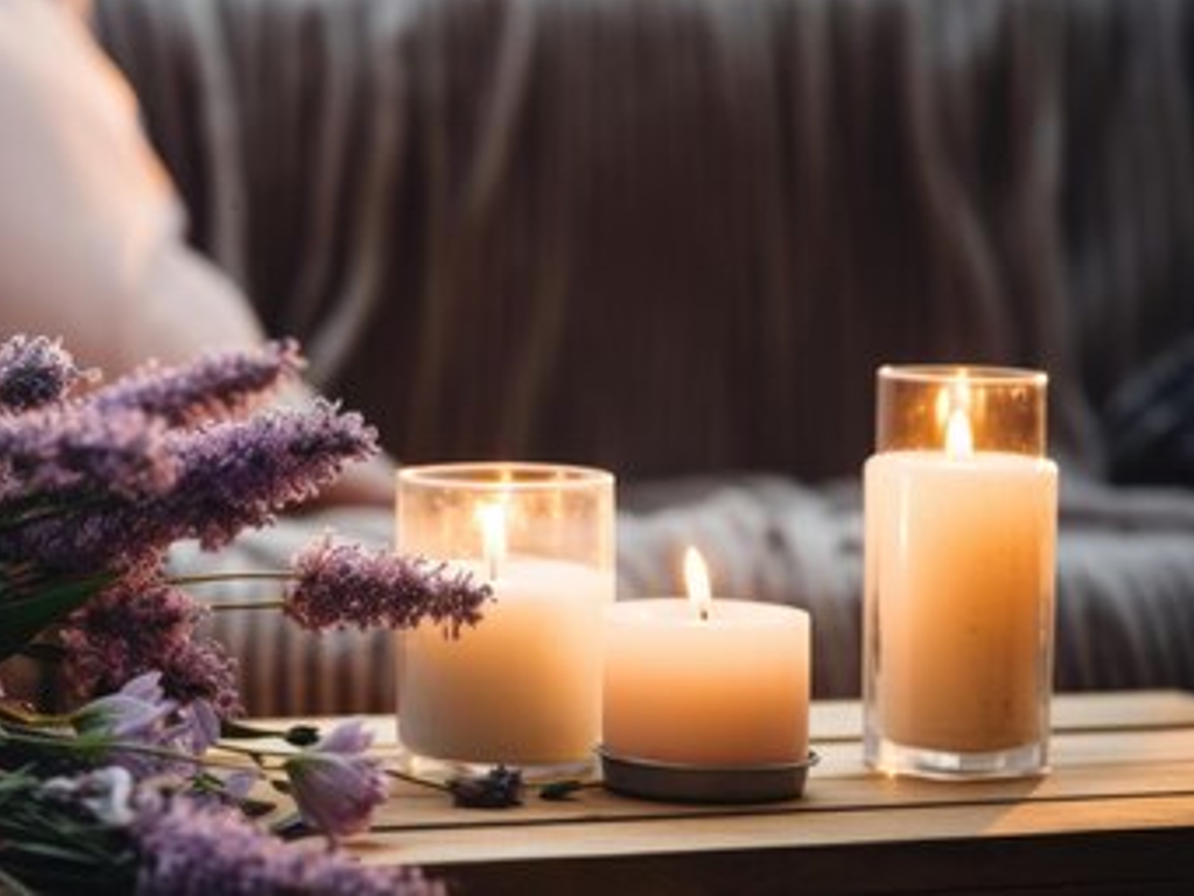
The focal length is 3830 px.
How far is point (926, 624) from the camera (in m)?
1.427
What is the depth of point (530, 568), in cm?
141.6
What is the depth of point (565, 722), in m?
1.401
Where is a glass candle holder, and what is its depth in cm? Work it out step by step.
Pixel: (961, 575)
Edges: (957, 778), (964, 369)
Size in the image = √((964 − 957)² + (778 − 369)²) = 409 px
True size ≈ 15.2 cm
Depth = focal length × true size ÷ size in the image = 3830 × 15.2 ÷ 409 = 142.3 cm
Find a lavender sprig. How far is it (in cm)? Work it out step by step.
Pixel: (208, 491)
Edges: (15, 558), (365, 425)
Size in the image = √((365 − 15)² + (558 − 425)²) = 374 px
True size ≈ 12.1 cm
Depth = focal length × true size ÷ size in the image = 3830 × 12.1 ÷ 374 = 123.9 cm
